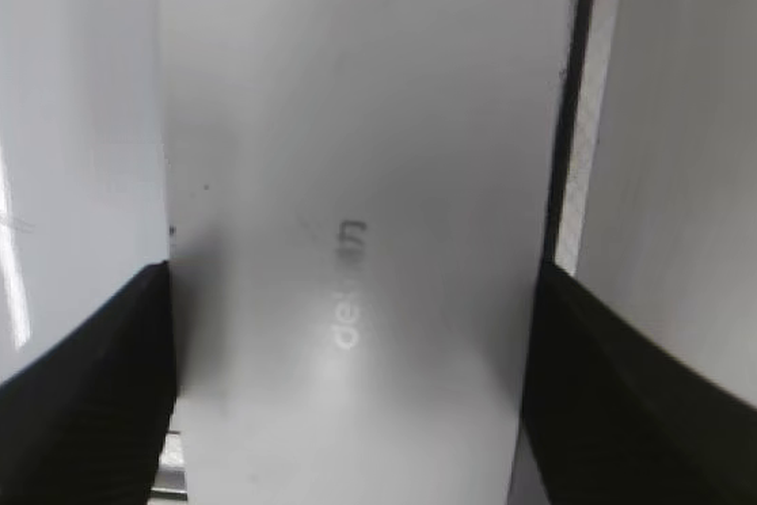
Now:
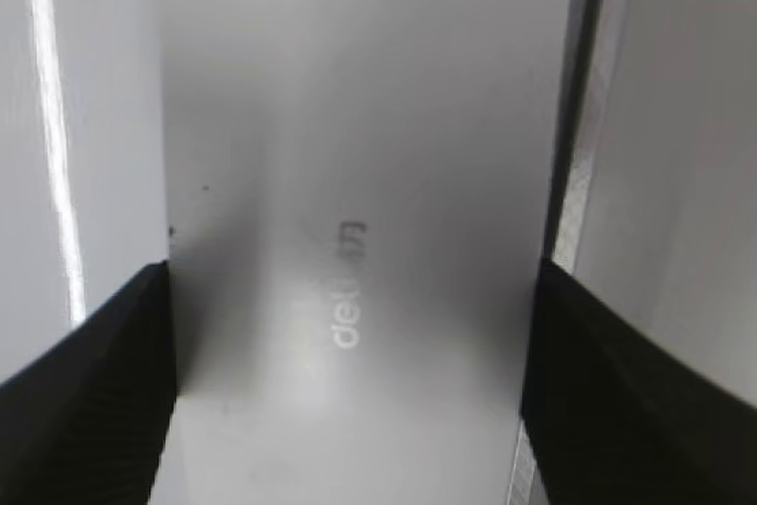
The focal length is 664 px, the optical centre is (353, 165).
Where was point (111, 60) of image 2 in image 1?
out of view
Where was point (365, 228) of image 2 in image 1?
moved
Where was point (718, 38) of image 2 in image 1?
out of view
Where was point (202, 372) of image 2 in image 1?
moved
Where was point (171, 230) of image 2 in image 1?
moved
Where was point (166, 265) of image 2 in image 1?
on the gripper
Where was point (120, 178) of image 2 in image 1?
out of view
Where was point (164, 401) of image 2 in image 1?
on the gripper
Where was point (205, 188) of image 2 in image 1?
moved
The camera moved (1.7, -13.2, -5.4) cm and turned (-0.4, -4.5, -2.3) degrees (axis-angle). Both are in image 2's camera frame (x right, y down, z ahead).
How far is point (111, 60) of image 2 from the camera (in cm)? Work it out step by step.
In image 1: out of view, so can't triangulate
Depth: about 15.8 cm
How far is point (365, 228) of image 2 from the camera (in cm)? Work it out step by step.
In image 1: it moved, so can't triangulate
Depth: about 10.9 cm
